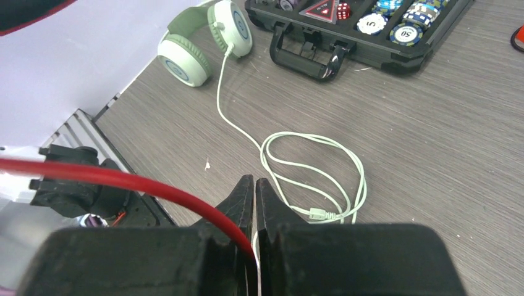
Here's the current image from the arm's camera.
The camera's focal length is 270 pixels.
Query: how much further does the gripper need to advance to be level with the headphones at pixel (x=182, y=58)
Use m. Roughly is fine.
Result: Close to 0.33 m.
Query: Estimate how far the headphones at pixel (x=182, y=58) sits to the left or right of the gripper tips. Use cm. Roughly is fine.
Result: 12 cm to the left, approximately.
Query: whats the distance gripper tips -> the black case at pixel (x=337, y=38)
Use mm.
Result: I estimate 334 mm.
